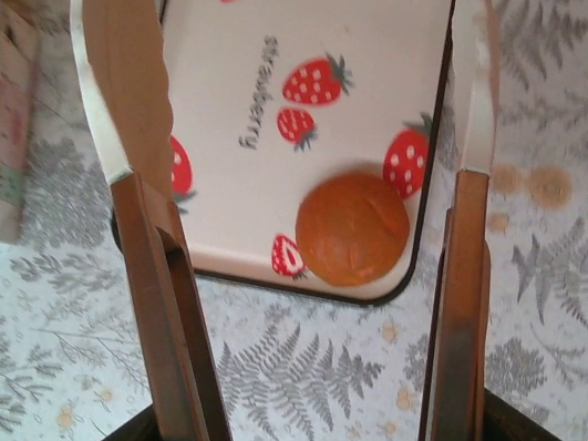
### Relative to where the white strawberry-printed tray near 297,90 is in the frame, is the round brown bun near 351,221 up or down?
down

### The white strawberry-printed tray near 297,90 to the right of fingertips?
no

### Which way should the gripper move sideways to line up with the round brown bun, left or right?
right

